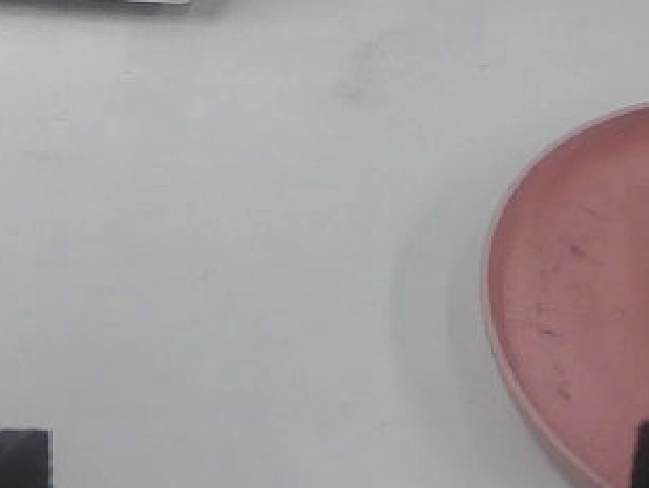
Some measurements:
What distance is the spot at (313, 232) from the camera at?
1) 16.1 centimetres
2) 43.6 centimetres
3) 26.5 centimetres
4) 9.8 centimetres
2) 43.6 centimetres
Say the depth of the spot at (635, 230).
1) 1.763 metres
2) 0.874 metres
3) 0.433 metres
3) 0.433 metres
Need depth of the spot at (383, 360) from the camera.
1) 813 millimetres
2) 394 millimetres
2) 394 millimetres
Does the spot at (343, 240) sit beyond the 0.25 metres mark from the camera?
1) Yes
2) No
1) Yes
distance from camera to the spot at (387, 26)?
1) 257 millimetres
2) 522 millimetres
2) 522 millimetres
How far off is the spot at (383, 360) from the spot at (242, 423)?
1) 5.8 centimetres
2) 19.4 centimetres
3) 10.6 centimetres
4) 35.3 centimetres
1) 5.8 centimetres
